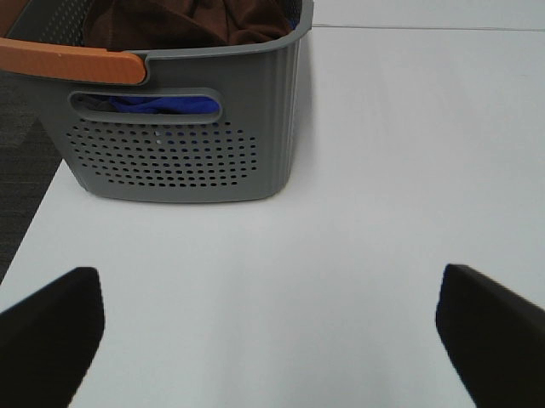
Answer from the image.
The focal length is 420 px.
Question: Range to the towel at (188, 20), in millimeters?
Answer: It's 440 mm away.

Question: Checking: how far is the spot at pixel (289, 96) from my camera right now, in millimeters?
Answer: The depth is 358 mm.

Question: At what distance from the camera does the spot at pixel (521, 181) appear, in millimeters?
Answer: 470 mm or so.

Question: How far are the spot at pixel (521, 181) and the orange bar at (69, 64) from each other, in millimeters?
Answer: approx 461 mm

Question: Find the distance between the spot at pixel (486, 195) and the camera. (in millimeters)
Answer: Approximately 459 mm.

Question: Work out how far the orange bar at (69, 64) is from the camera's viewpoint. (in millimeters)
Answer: Around 303 mm.

